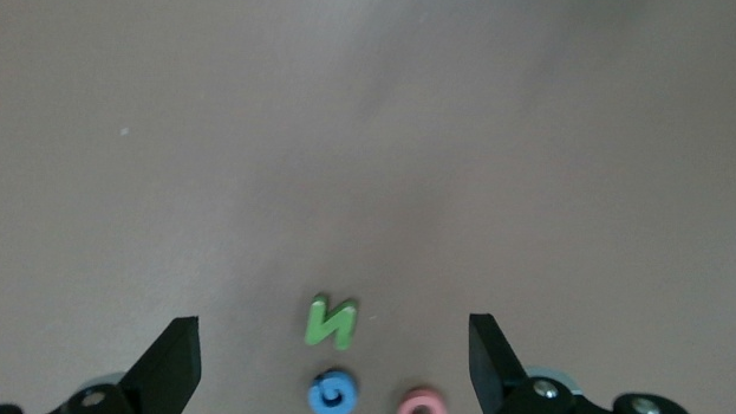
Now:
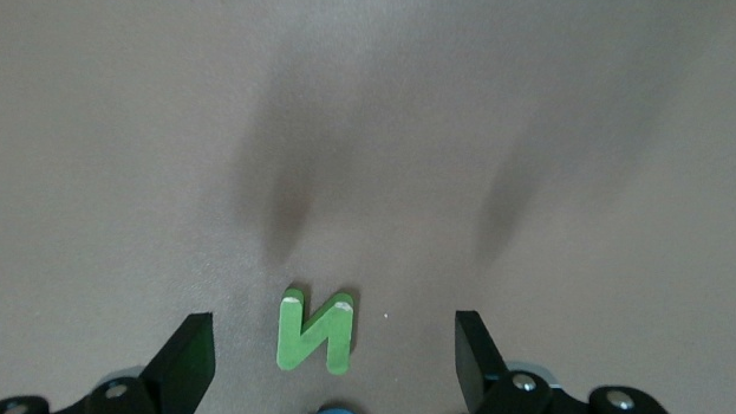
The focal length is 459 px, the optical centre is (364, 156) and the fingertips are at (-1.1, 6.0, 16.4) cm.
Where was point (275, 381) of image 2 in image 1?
[302, 351]
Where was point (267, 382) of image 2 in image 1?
[296, 351]
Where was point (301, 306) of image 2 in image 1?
[324, 307]
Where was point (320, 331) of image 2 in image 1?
[334, 323]
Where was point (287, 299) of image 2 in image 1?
[316, 303]
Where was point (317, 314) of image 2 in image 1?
[333, 312]
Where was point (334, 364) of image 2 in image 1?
[340, 343]
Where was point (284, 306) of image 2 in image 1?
[313, 307]
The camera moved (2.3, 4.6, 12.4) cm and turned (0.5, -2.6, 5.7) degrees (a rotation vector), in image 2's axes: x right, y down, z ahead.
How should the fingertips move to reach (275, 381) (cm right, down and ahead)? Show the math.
In image 1: (302, 351)
Lens distortion: small
Corrected for the turn = (302, 351) rotated by (-0.5, 2.6, -5.7) degrees = (343, 359)
Disparity in x = 343 - 275 = 68 px
Pixels from centre = 343 - 364 = -21 px
Depth = (focal length * move right - pixels from centre * move ahead) / disparity = (459 * 2.3 - (-21) * 12.4) / 68 = (1055.7 - (-260.4)) / 68 = 1316.1 / 68 = 19.4 cm
Right of the camera = (x - centre x) * depth / focal length = (275 - 364) * 19.4 / 459 = -3.8 cm
Down from the camera = (y - centre y) * depth / focal length = (381 - 156) * 19.4 / 459 = 9.5 cm
Offset = (right, down, depth) - fingertips = (-3.8, 9.5, 19.4) - (-1.1, 6.0, 16.4) = (-2.7, 3.5, 3.0) cm
If I closed now, would that point be between the fingertips? no
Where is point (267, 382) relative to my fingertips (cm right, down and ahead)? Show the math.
In image 1: (296, 351)
Lens distortion: small
Corrected for the turn = (296, 351) rotated by (-0.5, 2.6, -5.7) degrees = (337, 360)
Disparity in x = 337 - 267 = 70 px
Pixels from centre = 337 - 364 = -27 px
Depth = (focal length * move right - pixels from centre * move ahead) / disparity = (459 * 2.3 - (-27) * 12.4) / 70 = (1055.7 - (-334.8)) / 70 = 1390.5 / 70 = 19.9 cm
Right of the camera = (x - centre x) * depth / focal length = (267 - 364) * 19.9 / 459 = -4.2 cm
Down from the camera = (y - centre y) * depth / focal length = (382 - 156) * 19.9 / 459 = 9.8 cm
Offset = (right, down, depth) - fingertips = (-4.2, 9.8, 19.9) - (-1.1, 6.0, 16.4) = (-3.1, 3.8, 3.5) cm
If I closed now, would that point be between the fingertips? no
